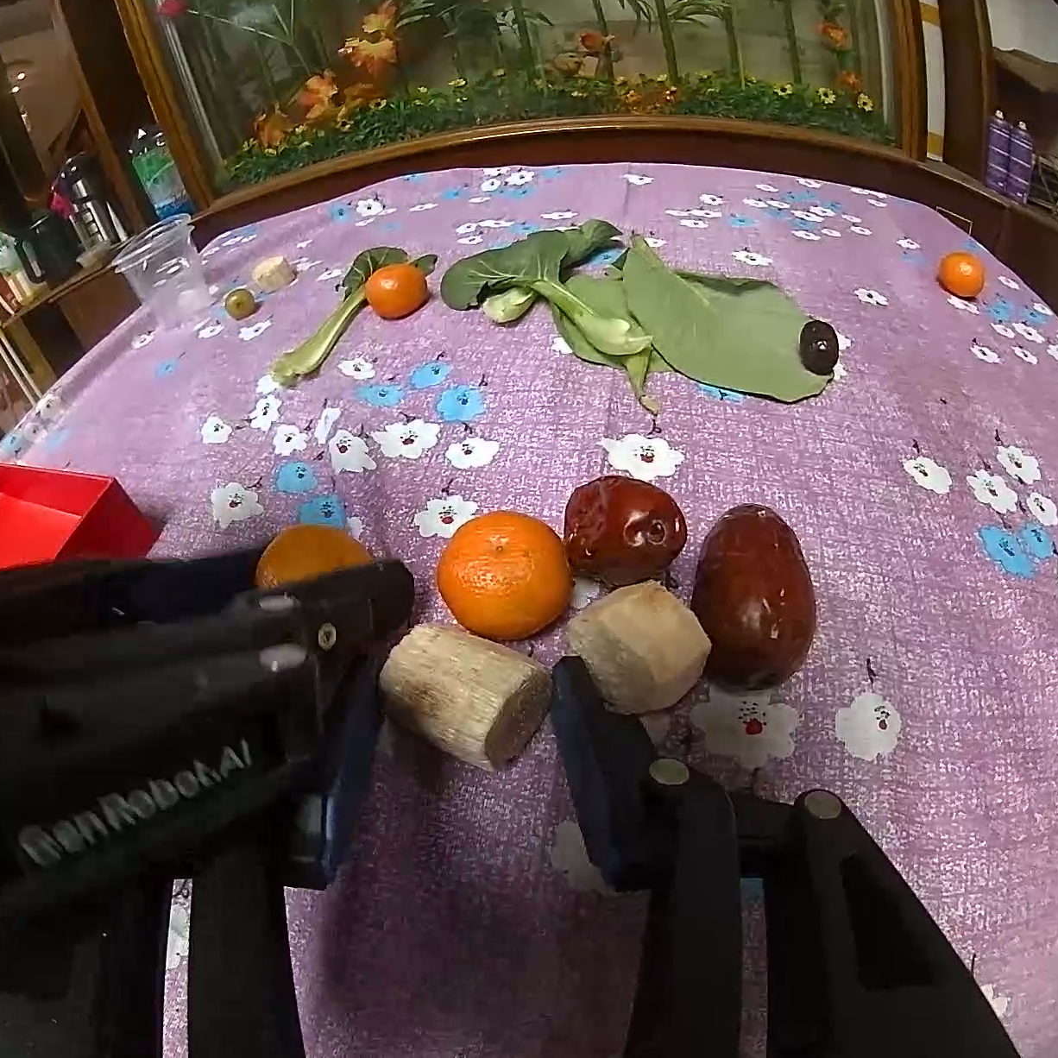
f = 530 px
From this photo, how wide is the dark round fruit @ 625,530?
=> 3.0 cm.
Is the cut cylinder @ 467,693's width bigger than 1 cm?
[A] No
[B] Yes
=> [B]
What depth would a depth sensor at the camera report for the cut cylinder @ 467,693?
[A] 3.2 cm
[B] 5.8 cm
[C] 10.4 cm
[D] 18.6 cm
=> [C]
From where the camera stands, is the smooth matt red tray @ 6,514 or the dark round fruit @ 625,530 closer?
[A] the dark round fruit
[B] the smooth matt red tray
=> [A]
